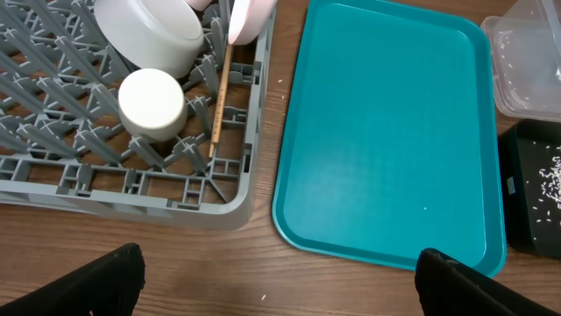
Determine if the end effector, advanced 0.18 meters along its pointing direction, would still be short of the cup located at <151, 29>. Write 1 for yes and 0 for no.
1
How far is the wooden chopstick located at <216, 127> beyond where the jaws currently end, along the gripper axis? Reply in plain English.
The remaining forward travel before the fingers are even with the wooden chopstick located at <216, 127> is 25.3 centimeters.
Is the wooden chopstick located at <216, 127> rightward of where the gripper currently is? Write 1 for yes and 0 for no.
0
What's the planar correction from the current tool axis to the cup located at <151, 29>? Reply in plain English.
In the end effector's frame, pointing the fingers straight at the cup located at <151, 29> calls for a shift of 12.9 centimeters left and 6.4 centimeters up.
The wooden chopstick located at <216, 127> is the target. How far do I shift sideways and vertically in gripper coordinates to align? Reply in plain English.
The sideways and vertical offset from the gripper's axis to the wooden chopstick located at <216, 127> is 7.8 centimeters left and 4.4 centimeters down.
